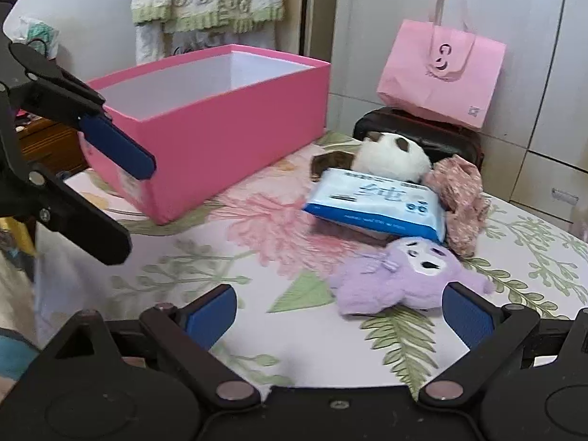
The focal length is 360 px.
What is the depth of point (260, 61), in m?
0.501
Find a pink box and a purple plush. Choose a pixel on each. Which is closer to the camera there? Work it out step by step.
Pink box: pixel (218, 114), depth: about 31.5 cm
Purple plush: pixel (410, 273), depth: about 24.3 cm
Compare the depths: 24.3 < 31.5
Answer: purple plush
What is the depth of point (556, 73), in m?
0.820
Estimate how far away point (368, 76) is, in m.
1.099
